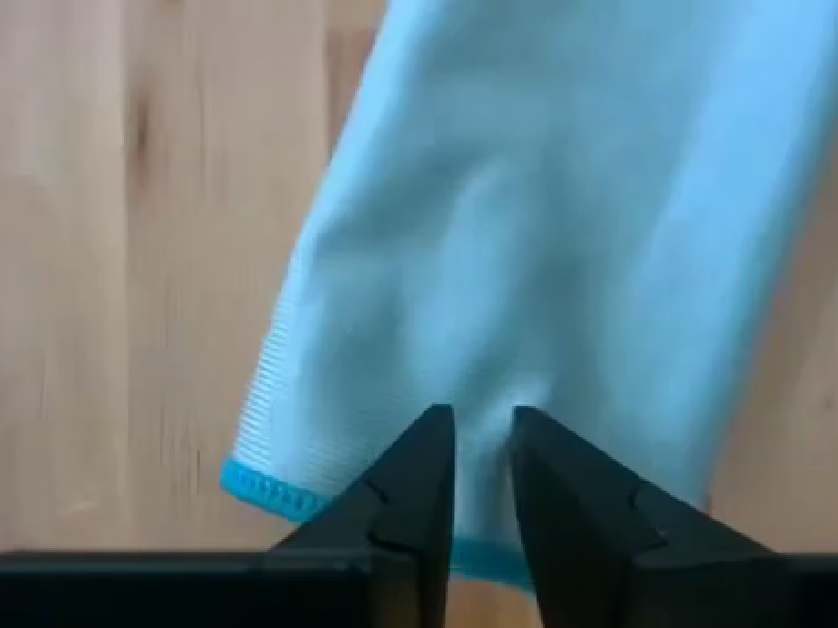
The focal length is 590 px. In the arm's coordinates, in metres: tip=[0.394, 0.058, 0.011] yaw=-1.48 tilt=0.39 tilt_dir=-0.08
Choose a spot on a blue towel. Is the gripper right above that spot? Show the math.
Blue towel: pixel (552, 221)
Going straight down, the gripper lands at: (485, 429)
Offset right in the picture ≈ 0.015 m
Offset up in the picture ≈ 0.043 m
Picture right, in the arm's axes = (cos(yaw), sin(yaw)) = (cos(-1.48), sin(-1.48)) = (0.091, -0.996)
Picture up, in the arm's axes = (-sin(yaw), cos(yaw)) = (0.996, 0.091)
Move = offset right · picture right + offset up · picture up = 0.015 · (0.091, -0.996) + 0.043 · (0.996, 0.091) = (0.044, -0.011) m
New position = tip + move = (0.394, 0.058) + (0.044, -0.011) = (0.438, 0.047) m
Distance to move = √(0.044² + (-0.011)²) = 0.045 m
Lined up (within 0.02 m)? 0.045 ≥ 0.02, so no
